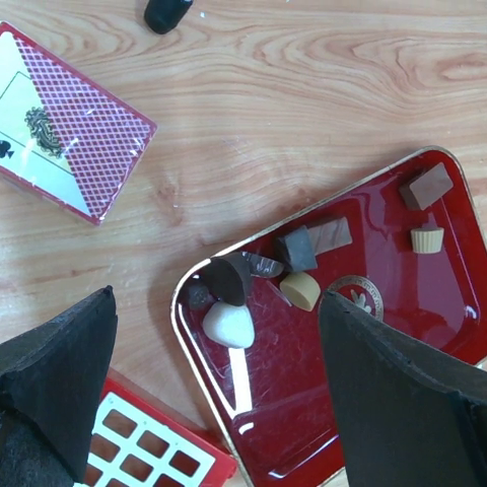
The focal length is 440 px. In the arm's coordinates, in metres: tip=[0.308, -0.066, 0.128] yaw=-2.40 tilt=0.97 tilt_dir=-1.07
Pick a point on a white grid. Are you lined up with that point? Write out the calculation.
White grid: pixel (113, 403)
Where the gripper would land if it went straight down: (152, 282)
Error right in the picture ≈ -0.024 m
Error up in the picture ≈ -0.061 m
Picture right, in the arm's axes = (cos(yaw), sin(yaw)) = (cos(-2.40), sin(-2.40)) = (-0.737, -0.675)
Picture up, in the arm's axes = (-sin(yaw), cos(yaw)) = (0.675, -0.737)
Move = error right × picture right + error up × picture up = -0.024 × (-0.737, -0.675) + (-0.061) × (0.675, -0.737) = (-0.023, 0.061) m
Target = tip + move = (0.308, -0.066) + (-0.023, 0.061) = (0.285, -0.005) m
Length of the move = √((-0.023)² + 0.061²) = 0.065 m
Lined up (within 0.02 m)? 0.065 ≥ 0.02, so no
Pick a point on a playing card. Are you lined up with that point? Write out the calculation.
Playing card: pixel (23, 112)
Where the gripper would land if it went straight down: (152, 282)
Error right in the picture ≈ -0.070 m
Error up in the picture ≈ 0.085 m
Picture right, in the arm's axes = (cos(yaw), sin(yaw)) = (cos(-2.40), sin(-2.40)) = (-0.737, -0.675)
Picture up, in the arm's axes = (-sin(yaw), cos(yaw)) = (0.675, -0.737)
Move = error right × picture right + error up × picture up = -0.070 × (-0.737, -0.675) + 0.085 × (0.675, -0.737) = (0.109, -0.015) m
Target = tip + move = (0.308, -0.066) + (0.109, -0.015) = (0.417, -0.081) m
Length of the move = √(0.109² + (-0.015)²) = 0.110 m
Lined up (within 0.02 m)? 0.110 ≥ 0.02, so no
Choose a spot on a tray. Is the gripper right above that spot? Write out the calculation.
Tray: pixel (432, 293)
Where the gripper would land if it went straight down: (152, 282)
Error right in the picture ≈ 0.217 m
Error up in the picture ≈ -0.010 m
Picture right, in the arm's axes = (cos(yaw), sin(yaw)) = (cos(-2.40), sin(-2.40)) = (-0.737, -0.675)
Picture up, in the arm's axes = (-sin(yaw), cos(yaw)) = (0.675, -0.737)
Move = error right × picture right + error up × picture up = 0.217 × (-0.737, -0.675) + (-0.010) × (0.675, -0.737) = (-0.167, -0.139) m
Target = tip + move = (0.308, -0.066) + (-0.167, -0.139) = (0.141, -0.205) m
Length of the move = √((-0.167)² + (-0.139)²) = 0.217 m
Lined up (within 0.02 m)? 0.217 ≥ 0.02, so no
